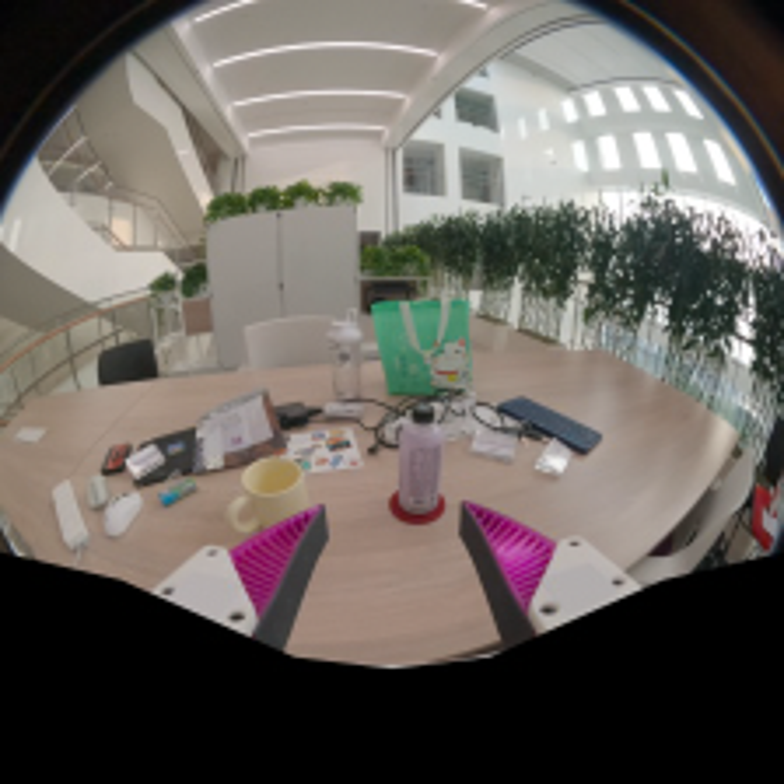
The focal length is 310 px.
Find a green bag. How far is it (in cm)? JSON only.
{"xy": [421, 344], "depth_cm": 78.1}
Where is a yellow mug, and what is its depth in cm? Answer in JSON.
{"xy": [278, 502], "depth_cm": 36.8}
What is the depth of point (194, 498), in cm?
43.4
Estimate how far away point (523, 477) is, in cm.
51.6
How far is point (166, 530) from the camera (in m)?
0.349
